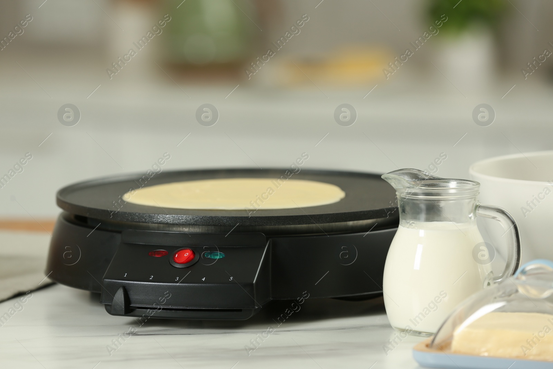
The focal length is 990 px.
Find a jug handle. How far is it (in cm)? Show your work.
Position in the image: (510, 237)
Opposite edges: (495, 206), (515, 271)
Span in pixels = √((515 - 495)² + (271 - 206)²) = 68 px
True span ≈ 5.1 cm
Depth = focal length · true span / span in pixels = 990 · 5.1 / 68 = 74.2 cm
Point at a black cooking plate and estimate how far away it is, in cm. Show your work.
Position in the image: (344, 210)
Opposite edges: (57, 202), (394, 196)
Span in pixels = √((394 - 57)² + (202 - 196)²) = 337 px
True span ≈ 29.9 cm
Depth = focal length · true span / span in pixels = 990 · 29.9 / 337 = 87.8 cm
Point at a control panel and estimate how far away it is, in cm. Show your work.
Position in the image: (188, 275)
Opposite edges: (104, 276), (268, 271)
Span in pixels = √((268 - 104)² + (276 - 271)²) = 164 px
True span ≈ 13.1 cm
Depth = focal length · true span / span in pixels = 990 · 13.1 / 164 = 79.1 cm
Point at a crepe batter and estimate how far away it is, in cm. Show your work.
Position in the image: (237, 194)
Opposite edges: (123, 196), (345, 193)
Span in pixels = √((345 - 123)² + (196 - 193)²) = 222 px
True span ≈ 21.1 cm
Depth = focal length · true span / span in pixels = 990 · 21.1 / 222 = 94.1 cm
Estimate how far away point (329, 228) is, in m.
0.815
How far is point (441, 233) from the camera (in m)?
0.745
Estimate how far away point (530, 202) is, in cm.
78.7
